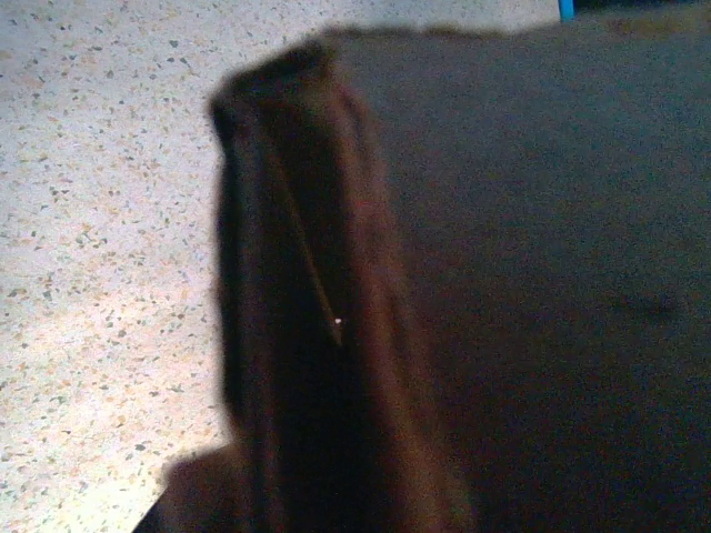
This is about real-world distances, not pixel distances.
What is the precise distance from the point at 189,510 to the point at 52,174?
19.0 cm

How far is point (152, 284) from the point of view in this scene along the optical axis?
0.218m

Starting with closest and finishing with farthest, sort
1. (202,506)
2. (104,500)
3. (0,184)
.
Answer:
1. (202,506)
2. (0,184)
3. (104,500)

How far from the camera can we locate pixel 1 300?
0.178 meters

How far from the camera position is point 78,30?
0.641ft

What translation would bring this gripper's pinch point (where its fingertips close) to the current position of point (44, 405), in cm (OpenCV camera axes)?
(-13.8, 2.7, 9.5)

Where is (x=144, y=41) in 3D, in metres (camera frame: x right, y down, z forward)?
(-0.105, -0.112, 0.214)

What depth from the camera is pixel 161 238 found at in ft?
0.723

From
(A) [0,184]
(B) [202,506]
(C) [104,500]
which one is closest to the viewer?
(B) [202,506]

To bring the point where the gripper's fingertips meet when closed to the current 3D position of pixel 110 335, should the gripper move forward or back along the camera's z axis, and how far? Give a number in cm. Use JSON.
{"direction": "forward", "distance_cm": 11.2}

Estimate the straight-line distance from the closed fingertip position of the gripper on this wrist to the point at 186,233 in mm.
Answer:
171

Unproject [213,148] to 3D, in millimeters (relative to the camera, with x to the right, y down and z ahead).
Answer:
(-78, -65, 239)

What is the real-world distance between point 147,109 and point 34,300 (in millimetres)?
104

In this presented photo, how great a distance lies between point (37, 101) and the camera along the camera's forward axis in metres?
0.186

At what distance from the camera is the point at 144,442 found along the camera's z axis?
0.215 metres

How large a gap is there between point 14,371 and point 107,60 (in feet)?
0.480

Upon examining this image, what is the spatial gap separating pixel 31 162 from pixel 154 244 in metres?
0.061

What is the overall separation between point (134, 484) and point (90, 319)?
8.6 cm

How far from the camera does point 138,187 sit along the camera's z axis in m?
0.213

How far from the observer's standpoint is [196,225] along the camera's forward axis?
0.762 feet

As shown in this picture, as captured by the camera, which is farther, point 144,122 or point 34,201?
point 144,122

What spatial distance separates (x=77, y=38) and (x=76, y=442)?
185mm

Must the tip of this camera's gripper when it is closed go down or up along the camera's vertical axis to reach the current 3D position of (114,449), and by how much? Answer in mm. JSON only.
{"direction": "down", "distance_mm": 54}

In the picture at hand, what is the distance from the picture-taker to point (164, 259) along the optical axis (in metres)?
0.221

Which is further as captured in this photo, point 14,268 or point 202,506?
point 14,268

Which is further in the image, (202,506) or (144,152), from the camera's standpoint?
(144,152)

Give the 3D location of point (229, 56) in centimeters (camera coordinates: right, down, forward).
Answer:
(-7.2, -11.9, 24.4)
